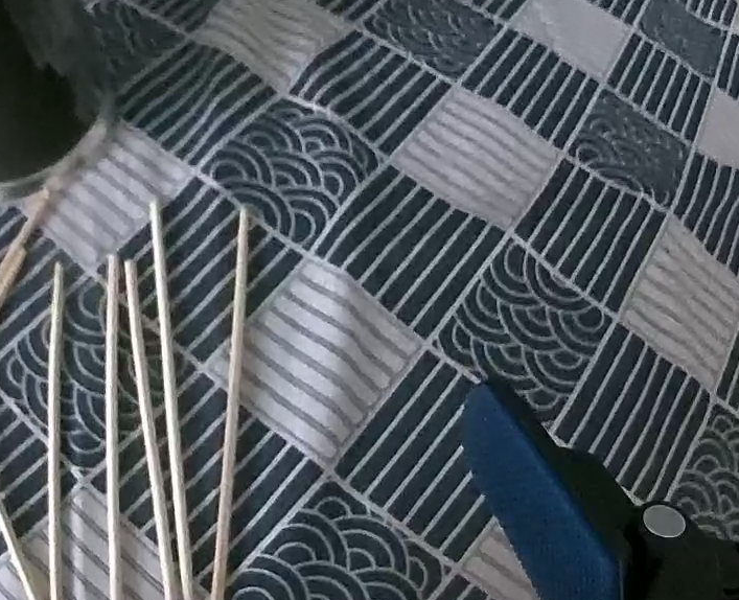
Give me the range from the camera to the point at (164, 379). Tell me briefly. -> 27.8 cm or so.
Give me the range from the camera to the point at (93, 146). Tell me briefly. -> 31.7 cm or so.
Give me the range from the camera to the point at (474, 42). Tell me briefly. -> 39.2 cm or so.
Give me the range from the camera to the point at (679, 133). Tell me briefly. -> 38.9 cm or so.
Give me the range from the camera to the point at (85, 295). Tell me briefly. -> 29.0 cm or so.
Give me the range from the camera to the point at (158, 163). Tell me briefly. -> 32.5 cm or so.
